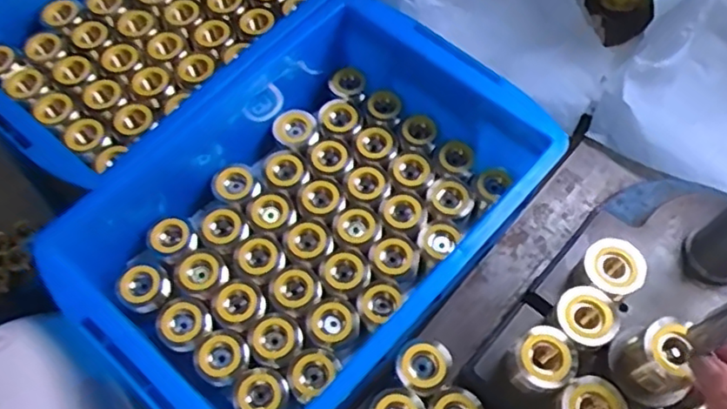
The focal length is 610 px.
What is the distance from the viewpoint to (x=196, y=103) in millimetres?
476

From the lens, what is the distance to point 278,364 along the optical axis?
46.2 centimetres

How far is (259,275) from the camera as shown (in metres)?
0.49

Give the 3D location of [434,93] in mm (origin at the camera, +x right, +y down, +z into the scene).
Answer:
(69, -108, 602)

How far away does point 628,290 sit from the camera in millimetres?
414

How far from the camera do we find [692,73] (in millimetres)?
563

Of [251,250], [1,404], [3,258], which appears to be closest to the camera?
[1,404]

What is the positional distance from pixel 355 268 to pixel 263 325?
0.09m

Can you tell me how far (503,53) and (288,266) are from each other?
0.32 m

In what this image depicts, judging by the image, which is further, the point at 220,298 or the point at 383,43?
the point at 383,43

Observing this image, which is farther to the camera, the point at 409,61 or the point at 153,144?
the point at 409,61

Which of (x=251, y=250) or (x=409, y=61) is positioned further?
(x=409, y=61)

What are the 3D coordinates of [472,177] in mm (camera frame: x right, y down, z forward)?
(96, -24, 540)

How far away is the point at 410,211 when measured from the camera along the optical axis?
20.39 inches

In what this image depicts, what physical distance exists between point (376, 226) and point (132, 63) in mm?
259

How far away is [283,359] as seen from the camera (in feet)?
1.51

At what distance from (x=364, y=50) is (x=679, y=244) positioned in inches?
12.47

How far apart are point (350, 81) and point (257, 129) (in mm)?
99

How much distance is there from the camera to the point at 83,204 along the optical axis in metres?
0.44

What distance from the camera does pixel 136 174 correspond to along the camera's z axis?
46.8 cm

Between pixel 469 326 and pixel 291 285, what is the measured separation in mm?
147

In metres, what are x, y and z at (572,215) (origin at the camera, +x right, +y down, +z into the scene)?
(0.182, 0.010, 0.535)

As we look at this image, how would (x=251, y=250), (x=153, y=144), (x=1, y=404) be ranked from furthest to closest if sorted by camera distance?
(x=251, y=250)
(x=153, y=144)
(x=1, y=404)
